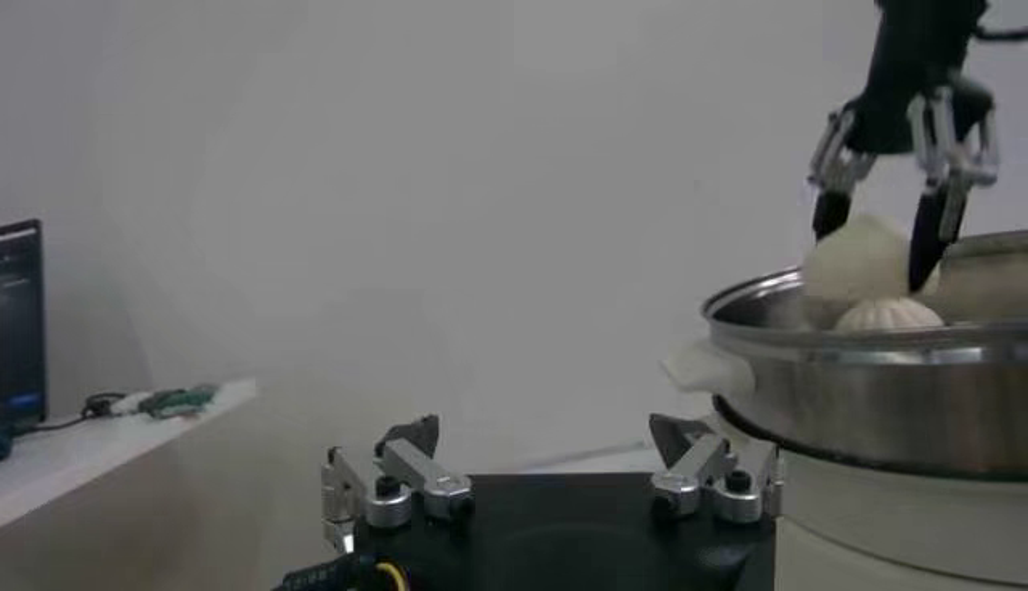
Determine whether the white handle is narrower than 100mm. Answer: Yep
